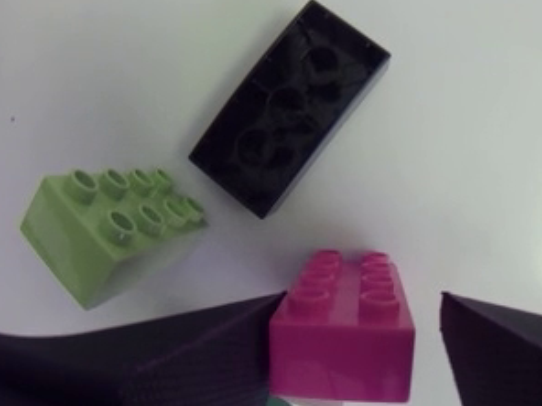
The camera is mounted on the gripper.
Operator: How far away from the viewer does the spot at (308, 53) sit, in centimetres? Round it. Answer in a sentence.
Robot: The estimated depth of the spot at (308, 53) from the camera is 12 centimetres.
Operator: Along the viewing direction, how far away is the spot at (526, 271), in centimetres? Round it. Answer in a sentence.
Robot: The range from the camera to the spot at (526, 271) is 13 centimetres.
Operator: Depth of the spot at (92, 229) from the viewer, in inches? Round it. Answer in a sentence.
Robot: The depth of the spot at (92, 229) is 4 inches.
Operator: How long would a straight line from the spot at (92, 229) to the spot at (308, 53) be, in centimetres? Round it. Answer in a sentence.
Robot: A string stretched from the spot at (92, 229) to the spot at (308, 53) would measure 8 centimetres.
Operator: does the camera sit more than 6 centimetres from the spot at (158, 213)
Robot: Yes.
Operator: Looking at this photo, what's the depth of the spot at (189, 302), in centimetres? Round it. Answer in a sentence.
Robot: Along the camera's viewing axis, the spot at (189, 302) is 16 centimetres out.
